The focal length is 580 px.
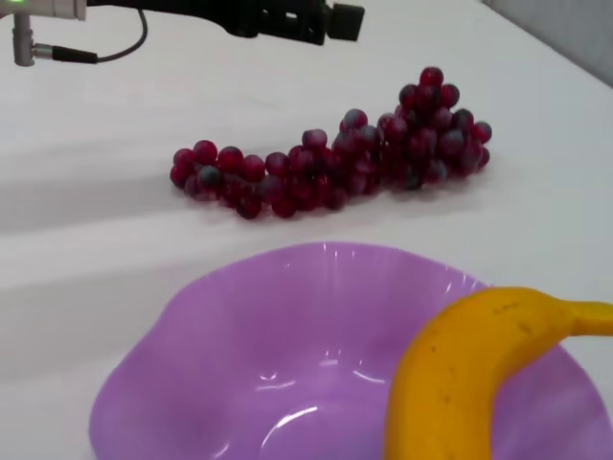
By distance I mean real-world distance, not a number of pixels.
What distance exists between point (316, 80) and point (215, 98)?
10.5cm

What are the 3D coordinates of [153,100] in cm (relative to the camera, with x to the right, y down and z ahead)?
(-14.1, -11.6, 51.7)

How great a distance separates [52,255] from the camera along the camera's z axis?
0.363 m

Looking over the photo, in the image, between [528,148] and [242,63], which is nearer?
[528,148]

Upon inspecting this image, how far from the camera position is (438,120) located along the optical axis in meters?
0.423

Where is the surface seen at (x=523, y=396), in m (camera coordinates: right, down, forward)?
(0.097, 0.076, 0.269)

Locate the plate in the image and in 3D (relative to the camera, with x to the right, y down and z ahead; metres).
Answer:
[240,364], at (-0.035, 0.066, 0.286)

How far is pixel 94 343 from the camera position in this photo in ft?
1.036

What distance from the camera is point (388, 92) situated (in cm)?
56.2

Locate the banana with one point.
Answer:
(460, 375)

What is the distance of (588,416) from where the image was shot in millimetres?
248

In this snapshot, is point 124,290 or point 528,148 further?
point 528,148

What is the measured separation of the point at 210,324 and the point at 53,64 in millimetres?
392

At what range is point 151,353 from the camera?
0.817 ft

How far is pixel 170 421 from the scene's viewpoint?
25.0cm

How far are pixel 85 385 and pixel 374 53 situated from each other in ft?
1.523

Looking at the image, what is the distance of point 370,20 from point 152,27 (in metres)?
0.251

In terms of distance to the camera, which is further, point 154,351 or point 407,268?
point 407,268

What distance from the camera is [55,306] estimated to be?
0.332m
